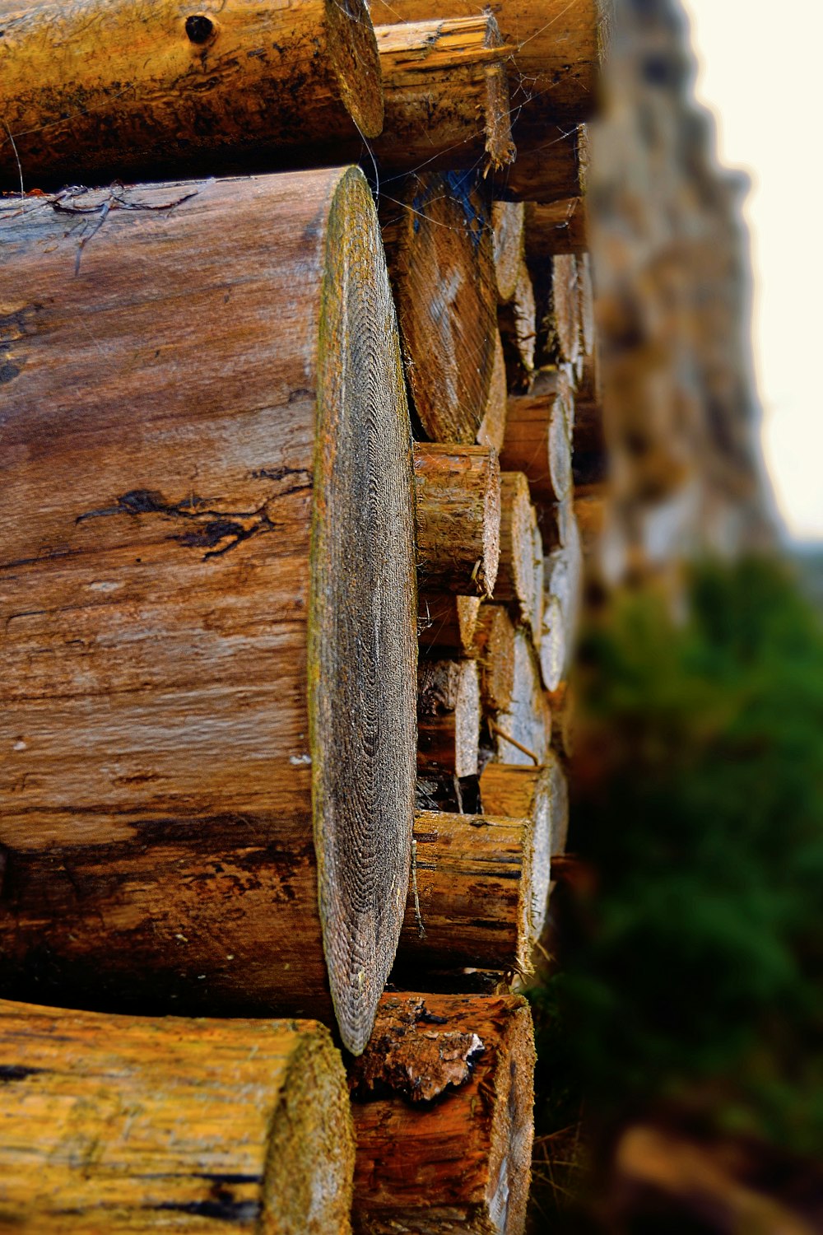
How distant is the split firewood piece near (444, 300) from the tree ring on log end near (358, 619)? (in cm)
Approx. 32.6 centimetres

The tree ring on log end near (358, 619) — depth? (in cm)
Approx. 63.4 centimetres

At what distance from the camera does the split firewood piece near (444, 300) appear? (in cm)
Approx. 88.5 centimetres

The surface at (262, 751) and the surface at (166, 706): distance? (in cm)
Approx. 4.4 centimetres

